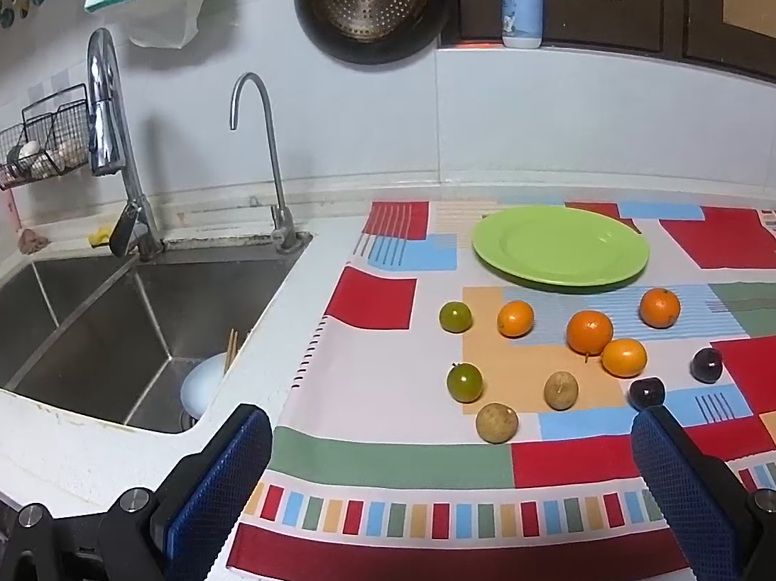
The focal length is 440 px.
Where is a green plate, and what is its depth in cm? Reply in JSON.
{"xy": [561, 246], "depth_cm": 54.3}
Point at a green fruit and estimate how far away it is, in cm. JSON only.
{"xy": [466, 384], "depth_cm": 31.6}
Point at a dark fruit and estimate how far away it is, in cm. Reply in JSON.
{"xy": [706, 367], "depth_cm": 31.8}
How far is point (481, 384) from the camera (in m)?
0.323
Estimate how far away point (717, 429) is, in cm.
28.0
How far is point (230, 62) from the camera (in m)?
0.552
